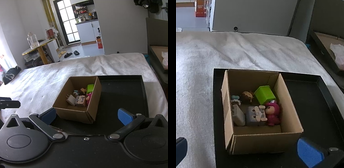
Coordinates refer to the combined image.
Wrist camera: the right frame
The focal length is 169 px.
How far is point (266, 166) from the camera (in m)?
0.370
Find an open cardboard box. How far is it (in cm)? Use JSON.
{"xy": [263, 142], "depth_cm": 33.7}
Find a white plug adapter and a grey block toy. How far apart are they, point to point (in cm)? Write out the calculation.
White plug adapter: pixel (238, 116), depth ≈ 40.5 cm
Grey block toy: pixel (255, 116), depth ≈ 41.6 cm
Offset in the image plane ≈ 4.3 cm
Depth offset = 41.6 − 40.5 = 1.1 cm
Straight-line distance = √(offset in the image plane² + depth offset²) = √(4.3² + 1.1²) = 4.4 cm
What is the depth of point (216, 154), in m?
0.341
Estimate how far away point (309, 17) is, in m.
1.527
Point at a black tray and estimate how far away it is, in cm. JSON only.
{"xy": [317, 111], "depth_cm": 52.9}
